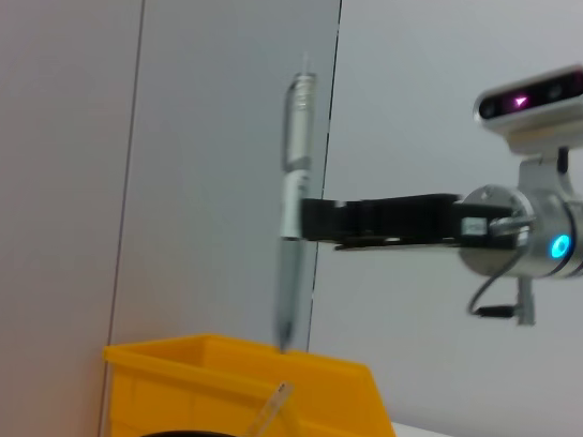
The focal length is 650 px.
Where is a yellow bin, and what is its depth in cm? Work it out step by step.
Location: (203, 382)
Edge pixels: (110, 404), (382, 404)
Size in pixels = 382 − 110 = 272 px
True size ≈ 23.2 cm
Depth = focal length × true size / size in pixels = 650 × 23.2 / 272 = 55.4 cm
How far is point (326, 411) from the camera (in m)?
0.596
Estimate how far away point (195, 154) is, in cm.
67.8
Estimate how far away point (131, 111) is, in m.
0.590
